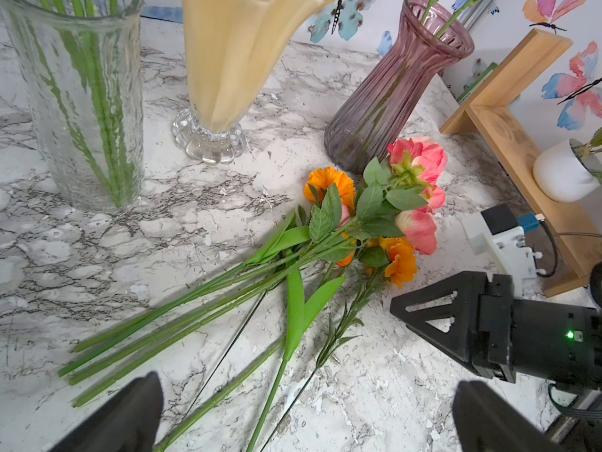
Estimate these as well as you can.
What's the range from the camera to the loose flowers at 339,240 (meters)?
0.376 meters or so.

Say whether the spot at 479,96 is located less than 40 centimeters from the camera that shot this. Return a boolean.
false

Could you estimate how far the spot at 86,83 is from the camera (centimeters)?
Somewhere near 20.6 centimeters.

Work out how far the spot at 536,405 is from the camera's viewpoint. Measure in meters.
That's 0.432 meters.

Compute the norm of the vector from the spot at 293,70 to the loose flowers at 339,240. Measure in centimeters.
Approximately 34.8 centimeters.

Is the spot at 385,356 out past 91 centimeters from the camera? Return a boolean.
false

